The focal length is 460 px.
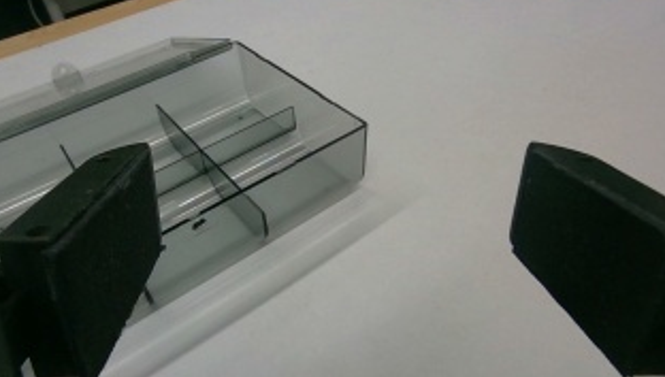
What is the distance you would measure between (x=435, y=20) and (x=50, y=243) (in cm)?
40.7

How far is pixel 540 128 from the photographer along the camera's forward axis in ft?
0.95

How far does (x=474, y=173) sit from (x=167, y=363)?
18.4 centimetres

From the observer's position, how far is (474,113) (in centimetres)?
30.6

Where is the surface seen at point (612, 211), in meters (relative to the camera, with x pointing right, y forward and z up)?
(0.047, 0.080, -0.004)

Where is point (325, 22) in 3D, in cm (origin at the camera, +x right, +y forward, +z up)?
(-0.8, 42.3, 15.2)

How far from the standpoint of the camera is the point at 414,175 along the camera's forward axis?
263mm

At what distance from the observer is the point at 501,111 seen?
306 mm

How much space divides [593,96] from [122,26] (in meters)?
0.41

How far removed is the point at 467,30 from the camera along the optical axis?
1.296 ft

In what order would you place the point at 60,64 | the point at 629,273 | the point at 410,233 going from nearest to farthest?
the point at 629,273
the point at 410,233
the point at 60,64

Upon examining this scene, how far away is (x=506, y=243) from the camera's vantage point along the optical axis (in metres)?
0.23

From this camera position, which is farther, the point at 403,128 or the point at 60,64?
the point at 60,64

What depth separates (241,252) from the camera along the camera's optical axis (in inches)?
8.77

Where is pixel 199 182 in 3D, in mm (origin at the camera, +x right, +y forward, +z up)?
(-75, 256, 4)

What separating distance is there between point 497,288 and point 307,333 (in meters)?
0.09

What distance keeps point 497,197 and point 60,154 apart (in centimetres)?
24.2

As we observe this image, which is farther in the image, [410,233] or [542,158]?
[410,233]

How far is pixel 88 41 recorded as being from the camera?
417 millimetres

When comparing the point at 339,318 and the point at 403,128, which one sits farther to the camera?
the point at 403,128

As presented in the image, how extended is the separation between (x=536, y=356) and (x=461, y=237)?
0.06m

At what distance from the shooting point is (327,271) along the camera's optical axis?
21.6 cm

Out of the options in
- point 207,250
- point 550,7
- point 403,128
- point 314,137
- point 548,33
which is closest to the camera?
point 207,250
